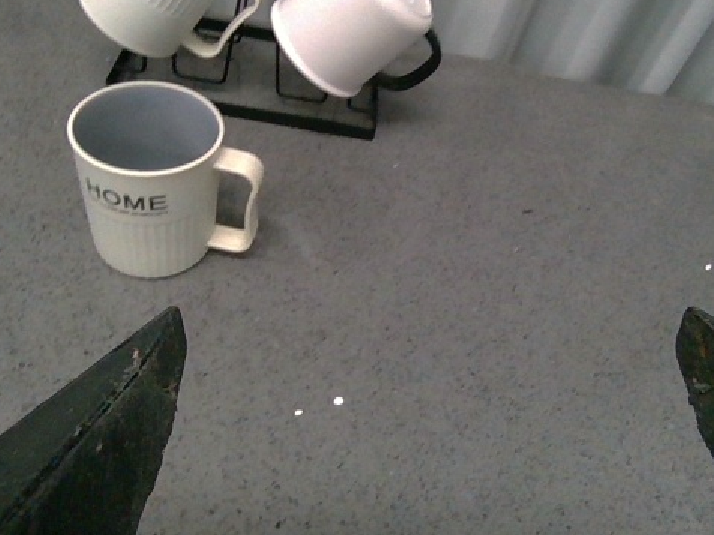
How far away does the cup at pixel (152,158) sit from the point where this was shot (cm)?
About 39.6 centimeters
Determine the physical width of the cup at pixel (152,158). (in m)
About 0.093 meters
